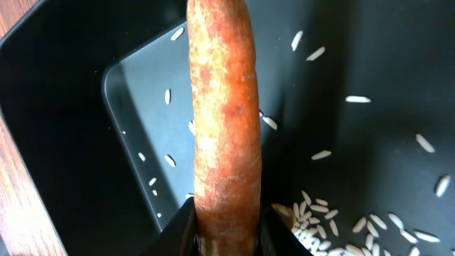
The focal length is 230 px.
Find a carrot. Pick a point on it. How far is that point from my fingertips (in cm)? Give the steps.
Where the fingertips would meet: at (225, 210), depth ~ 9.5 cm
Carrot: at (227, 121), depth ~ 6.7 cm
Forward = object depth - fingertip depth = 6.7 - 9.5 = -2.8 cm
Right of the fingertips ~ 0.1 cm
Down from the fingertips ~ -3.6 cm
Total distance = sqrt(forward**2 + right**2 + down**2) = sqrt((-2.8)**2 + 0.1**2 + (-3.6)**2) = 4.6 cm
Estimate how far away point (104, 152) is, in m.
0.123
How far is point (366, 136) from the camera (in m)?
0.080
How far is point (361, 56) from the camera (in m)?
0.075
